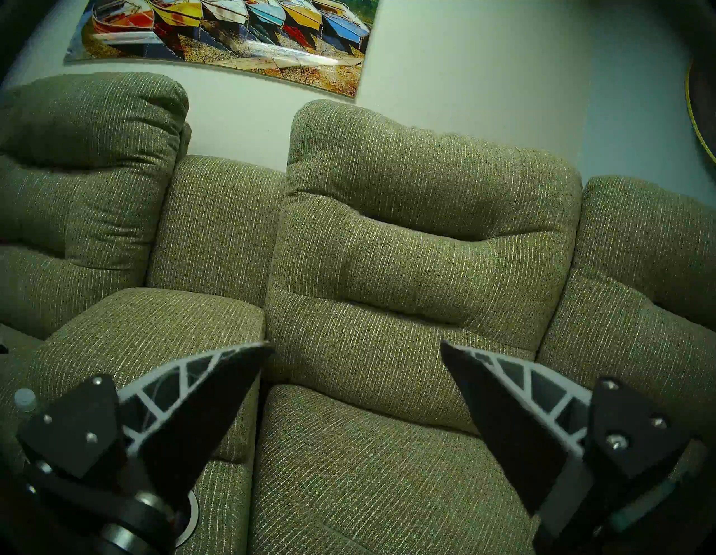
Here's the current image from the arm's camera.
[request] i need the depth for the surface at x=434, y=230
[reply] ~62.2 cm.
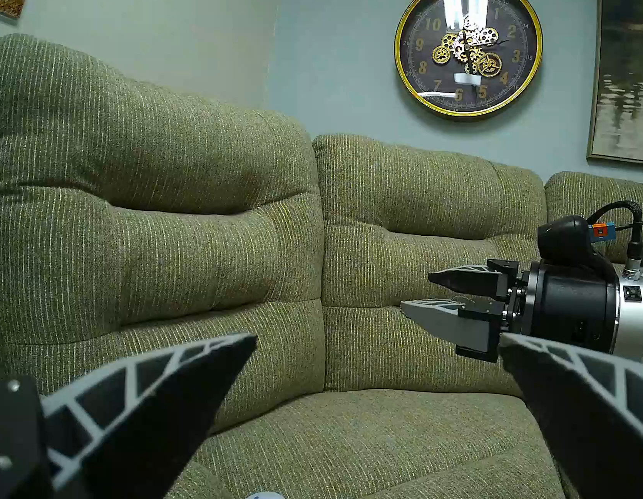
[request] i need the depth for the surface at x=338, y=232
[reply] ~95.1 cm.
